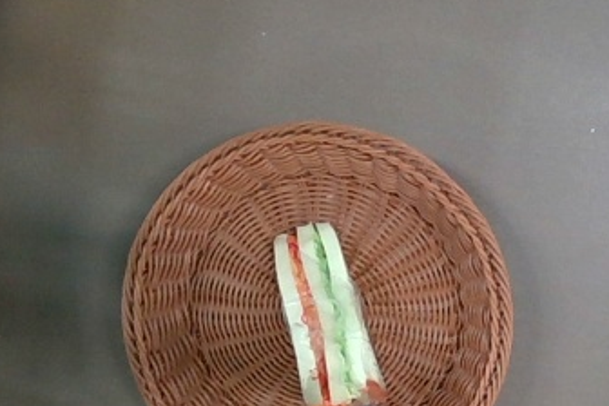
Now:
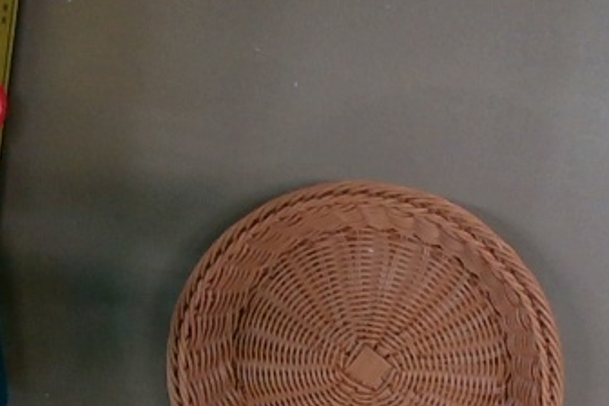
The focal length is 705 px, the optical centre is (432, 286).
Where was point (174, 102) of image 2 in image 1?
[143, 46]
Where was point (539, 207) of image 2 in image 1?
[494, 161]
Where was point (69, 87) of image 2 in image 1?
[39, 27]
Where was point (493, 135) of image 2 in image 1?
[452, 90]
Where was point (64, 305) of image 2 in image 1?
[21, 244]
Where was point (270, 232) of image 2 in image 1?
[232, 171]
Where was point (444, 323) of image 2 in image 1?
[399, 271]
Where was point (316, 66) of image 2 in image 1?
[284, 16]
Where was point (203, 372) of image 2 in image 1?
[159, 311]
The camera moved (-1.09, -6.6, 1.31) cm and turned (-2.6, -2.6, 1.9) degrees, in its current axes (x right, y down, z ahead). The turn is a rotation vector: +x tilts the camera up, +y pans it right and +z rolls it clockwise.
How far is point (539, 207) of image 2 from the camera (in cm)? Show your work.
In image 1: (494, 161)
Lens distortion: small
With the camera's turn undone = (494, 161) rotated by (2.6, 2.6, -1.9) degrees = (522, 124)
Disparity in y = 124 − 207 = -83 px
Pixels from centre = 124 − 286 = -162 px
Depth = (focal length × move down − pixels from centre × move ahead) ÷ disparity = (705 × (-6.6) − (-162) × 1.31) ÷ (-83) = (-4653 − (-212.22)) ÷ (-83) = -4440.78 ÷ (-83) = 53.5 cm
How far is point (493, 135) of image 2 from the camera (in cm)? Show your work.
In image 1: (452, 90)
Lens distortion: small
With the camera's turn undone = (452, 90) rotated by (2.6, 2.6, -1.9) degrees = (477, 54)
Disparity in y = 54 − 135 = -81 px
Pixels from centre = 54 − 286 = -232 px
Depth = (focal length × move down − pixels from centre × move ahead) ÷ disparity = (705 × (-6.6) − (-232) × 1.31) ÷ (-81) = (-4653 − (-303.92)) ÷ (-81) = -4349.08 ÷ (-81) = 53.7 cm
